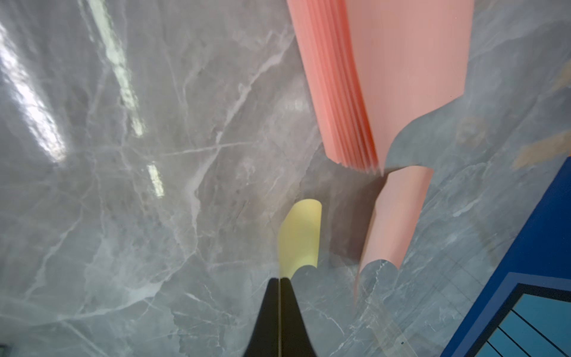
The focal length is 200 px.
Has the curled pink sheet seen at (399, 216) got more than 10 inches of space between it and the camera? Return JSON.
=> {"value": false}
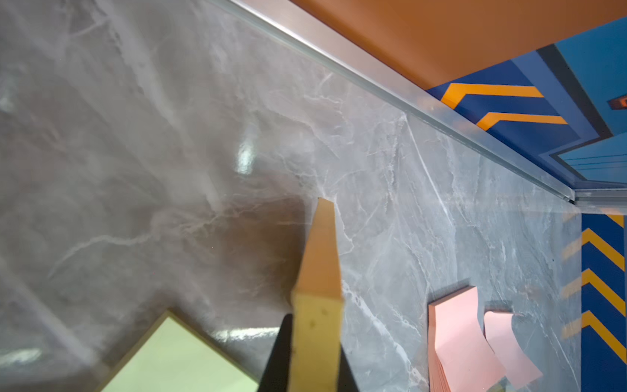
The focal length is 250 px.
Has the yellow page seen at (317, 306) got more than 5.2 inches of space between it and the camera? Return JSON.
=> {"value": false}
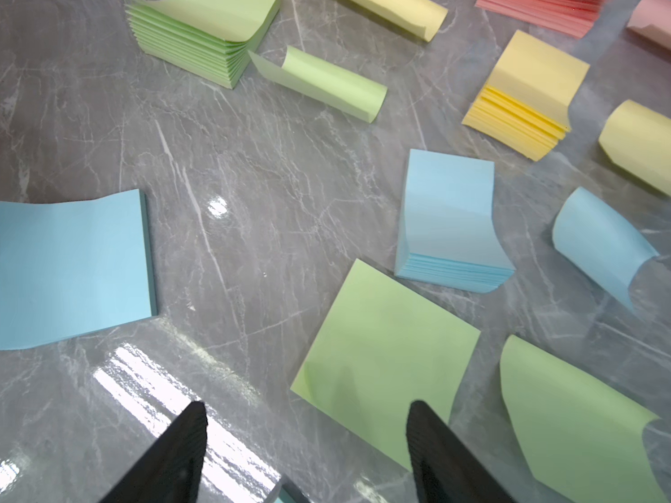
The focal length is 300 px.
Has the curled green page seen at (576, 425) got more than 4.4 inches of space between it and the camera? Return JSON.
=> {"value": true}
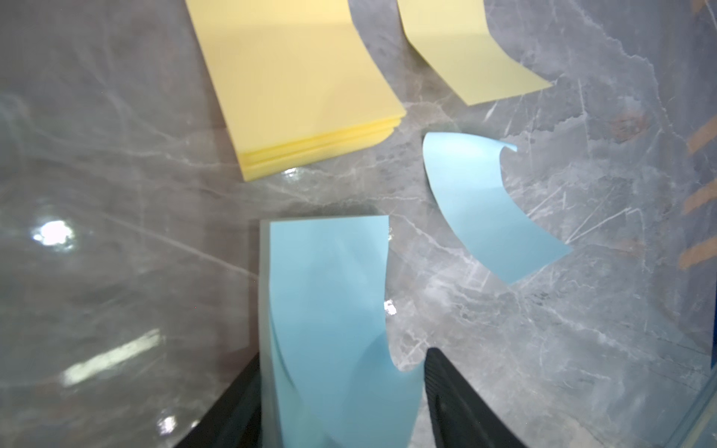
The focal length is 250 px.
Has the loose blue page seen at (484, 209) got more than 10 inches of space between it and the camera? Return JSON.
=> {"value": false}
